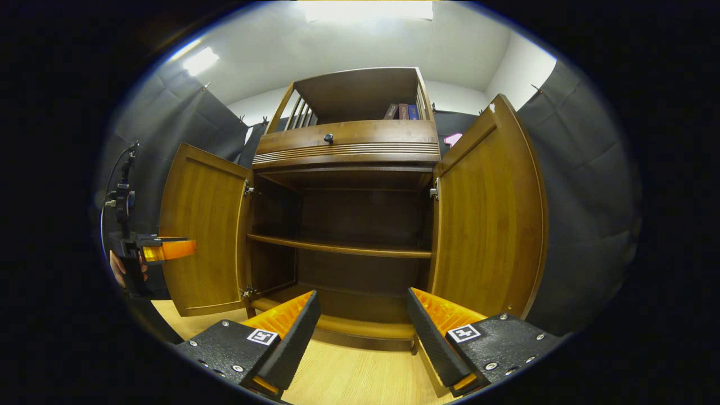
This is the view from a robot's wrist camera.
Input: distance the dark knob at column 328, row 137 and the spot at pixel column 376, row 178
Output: 0.203 m
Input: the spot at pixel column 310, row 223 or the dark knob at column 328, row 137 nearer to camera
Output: the dark knob at column 328, row 137
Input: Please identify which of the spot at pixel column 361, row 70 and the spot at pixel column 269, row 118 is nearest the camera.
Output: the spot at pixel column 361, row 70
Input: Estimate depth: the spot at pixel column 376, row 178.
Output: 0.548 m
